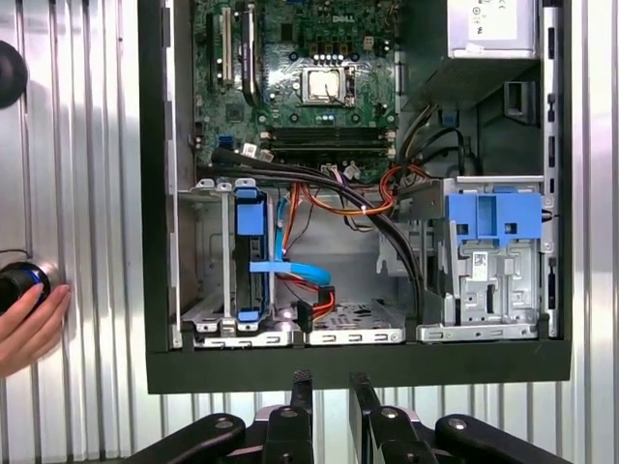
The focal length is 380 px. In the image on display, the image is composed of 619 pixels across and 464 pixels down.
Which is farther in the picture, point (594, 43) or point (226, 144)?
point (594, 43)

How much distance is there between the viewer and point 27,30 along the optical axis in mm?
465

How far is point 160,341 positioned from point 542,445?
517 mm

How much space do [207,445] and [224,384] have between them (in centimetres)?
23.3

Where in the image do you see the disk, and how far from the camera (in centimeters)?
[249, 252], 32.9 centimeters

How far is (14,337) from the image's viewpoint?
42.1cm

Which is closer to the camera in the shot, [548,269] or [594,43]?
[548,269]

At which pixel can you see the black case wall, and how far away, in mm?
(349,364), 316 mm

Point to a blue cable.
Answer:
(291, 271)

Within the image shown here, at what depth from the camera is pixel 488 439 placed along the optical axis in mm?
96

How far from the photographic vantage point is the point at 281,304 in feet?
1.547

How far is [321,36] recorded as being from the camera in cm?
46.2

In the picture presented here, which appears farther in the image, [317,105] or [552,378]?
[317,105]

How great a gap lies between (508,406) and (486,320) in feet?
0.843

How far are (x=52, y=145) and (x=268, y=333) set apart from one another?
377 millimetres

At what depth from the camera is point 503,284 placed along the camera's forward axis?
33.1 cm

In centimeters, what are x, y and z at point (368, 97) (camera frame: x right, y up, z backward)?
(7.2, 17.1, -46.6)

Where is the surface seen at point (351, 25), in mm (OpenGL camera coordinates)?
(51, 258, -463)

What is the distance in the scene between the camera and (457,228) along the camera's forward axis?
0.321 meters

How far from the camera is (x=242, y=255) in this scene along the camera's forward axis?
32.9 centimetres
